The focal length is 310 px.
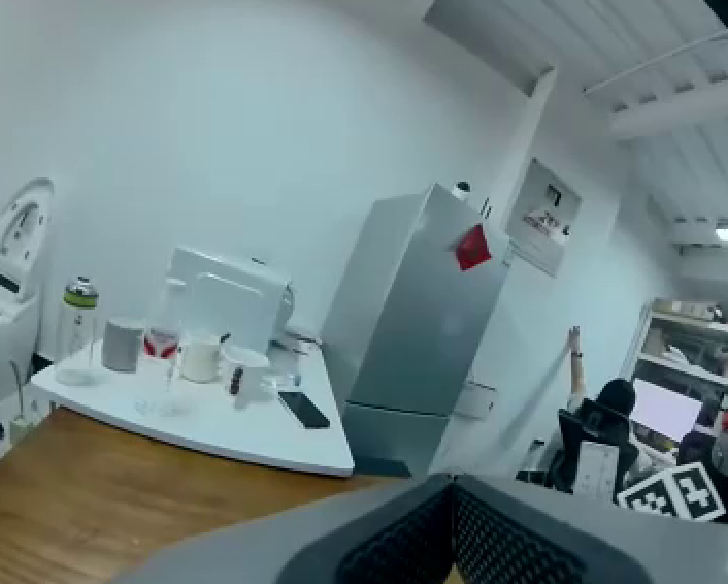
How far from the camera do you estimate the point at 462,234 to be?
1.141 m

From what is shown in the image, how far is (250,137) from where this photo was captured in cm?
146.8

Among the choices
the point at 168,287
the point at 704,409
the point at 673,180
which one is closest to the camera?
the point at 168,287

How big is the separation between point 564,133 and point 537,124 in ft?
0.766

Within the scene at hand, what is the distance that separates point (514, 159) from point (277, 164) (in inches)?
51.61

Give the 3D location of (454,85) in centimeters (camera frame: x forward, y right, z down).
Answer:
(162.6, 46.9, -122.8)

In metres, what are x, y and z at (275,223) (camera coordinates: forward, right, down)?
(1.529, -0.430, -0.327)

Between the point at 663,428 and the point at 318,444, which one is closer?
the point at 318,444

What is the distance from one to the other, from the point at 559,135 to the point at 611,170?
1.820ft

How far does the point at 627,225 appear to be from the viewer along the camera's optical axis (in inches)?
80.05

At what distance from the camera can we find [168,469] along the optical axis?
412 mm

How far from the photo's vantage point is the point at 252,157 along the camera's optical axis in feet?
4.859

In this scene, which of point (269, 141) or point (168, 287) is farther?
point (269, 141)

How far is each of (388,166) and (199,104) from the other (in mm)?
995

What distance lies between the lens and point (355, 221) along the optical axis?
1.596 m

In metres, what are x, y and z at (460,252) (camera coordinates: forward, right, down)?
(1.151, 0.364, -0.156)

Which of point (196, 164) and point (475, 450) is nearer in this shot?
point (196, 164)

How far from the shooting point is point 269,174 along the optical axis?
59.16 inches

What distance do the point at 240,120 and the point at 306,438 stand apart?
1.489m

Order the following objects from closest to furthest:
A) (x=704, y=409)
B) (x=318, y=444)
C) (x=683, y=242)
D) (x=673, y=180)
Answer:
(x=318, y=444), (x=704, y=409), (x=673, y=180), (x=683, y=242)

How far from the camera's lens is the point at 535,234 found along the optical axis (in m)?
1.649

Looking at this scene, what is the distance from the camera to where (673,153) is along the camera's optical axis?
5.140 ft

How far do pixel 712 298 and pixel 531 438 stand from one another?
2867 mm
